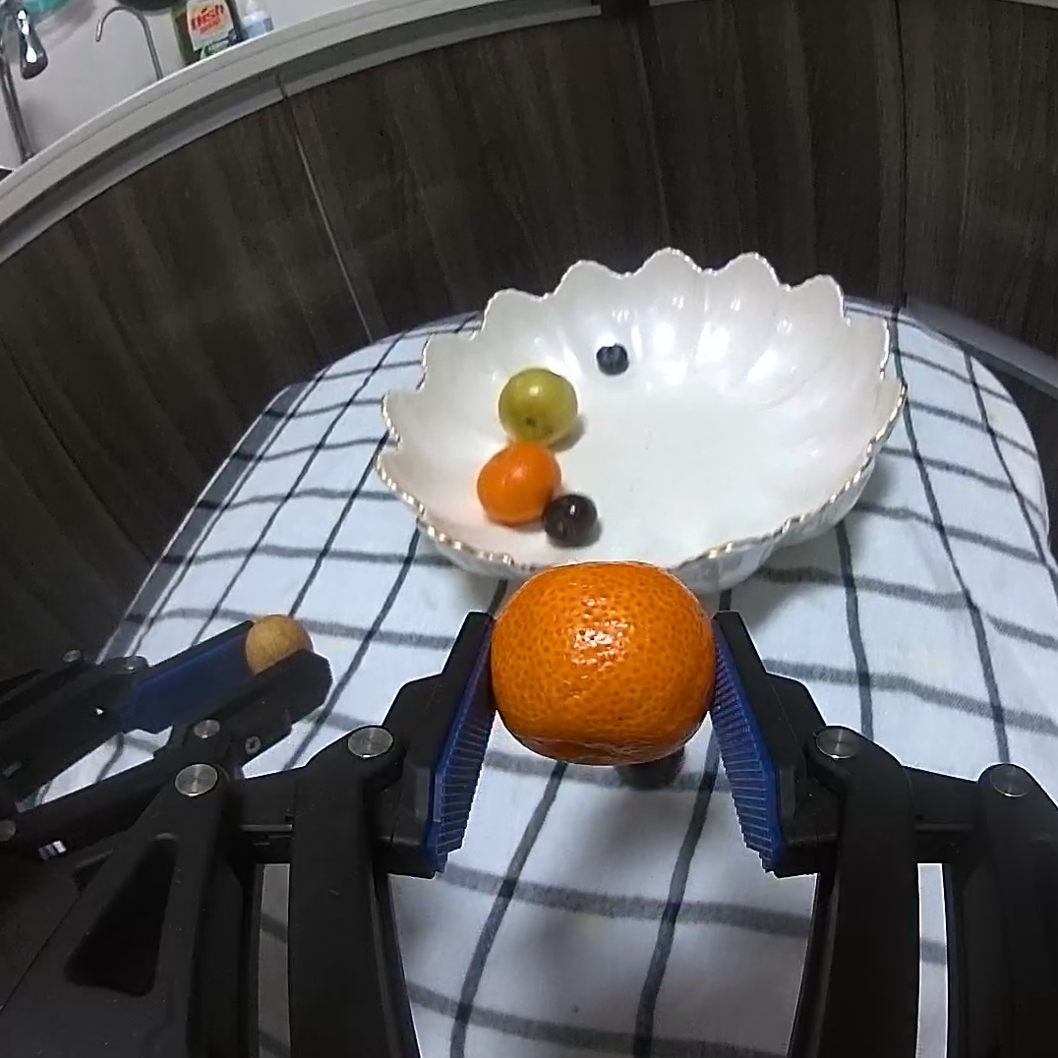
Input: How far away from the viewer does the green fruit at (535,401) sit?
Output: 352 millimetres
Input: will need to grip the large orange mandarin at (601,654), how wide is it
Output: 40 millimetres
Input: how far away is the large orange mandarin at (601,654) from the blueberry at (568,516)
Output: 202 millimetres
